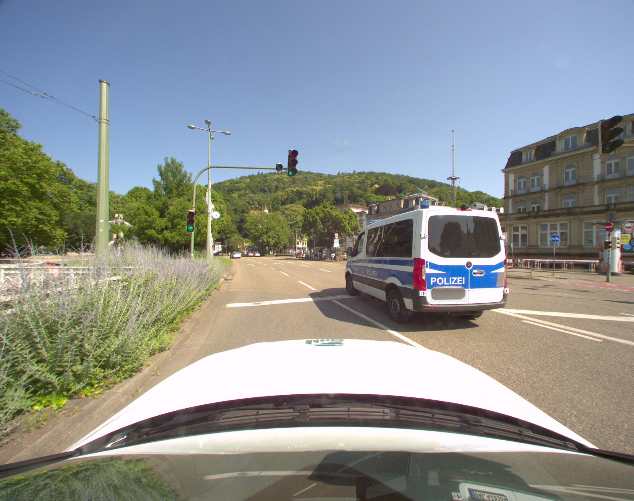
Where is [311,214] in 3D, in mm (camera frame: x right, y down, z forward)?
(-1592, -5643, 39815)

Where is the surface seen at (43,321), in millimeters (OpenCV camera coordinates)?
(-2811, 717, 2396)

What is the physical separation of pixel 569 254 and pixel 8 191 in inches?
2375

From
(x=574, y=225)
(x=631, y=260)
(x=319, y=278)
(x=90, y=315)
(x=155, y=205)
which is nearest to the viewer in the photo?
(x=90, y=315)

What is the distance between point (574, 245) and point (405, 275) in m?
36.1

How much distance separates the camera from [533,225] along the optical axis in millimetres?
30521

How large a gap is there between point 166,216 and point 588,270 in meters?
51.5

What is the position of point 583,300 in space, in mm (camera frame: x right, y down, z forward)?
(8976, 1726, 8138)

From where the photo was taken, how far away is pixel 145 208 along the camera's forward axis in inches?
1301

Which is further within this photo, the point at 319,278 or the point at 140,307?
the point at 319,278

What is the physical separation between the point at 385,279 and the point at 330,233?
35562 millimetres

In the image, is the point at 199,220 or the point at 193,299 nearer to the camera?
the point at 193,299

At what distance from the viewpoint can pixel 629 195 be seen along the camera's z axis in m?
33.1

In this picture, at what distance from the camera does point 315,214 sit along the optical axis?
38.9 metres

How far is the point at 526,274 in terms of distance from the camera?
18.0 meters

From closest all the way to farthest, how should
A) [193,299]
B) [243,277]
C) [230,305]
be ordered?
[193,299], [230,305], [243,277]

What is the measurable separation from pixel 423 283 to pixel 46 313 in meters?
4.90

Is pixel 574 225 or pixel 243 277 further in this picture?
pixel 574 225

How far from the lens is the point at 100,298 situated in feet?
8.12

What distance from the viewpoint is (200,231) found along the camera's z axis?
44.5 meters

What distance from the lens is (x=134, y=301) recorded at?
300 centimetres

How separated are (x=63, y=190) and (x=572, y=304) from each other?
61.7m

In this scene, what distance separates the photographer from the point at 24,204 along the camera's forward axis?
2349 cm
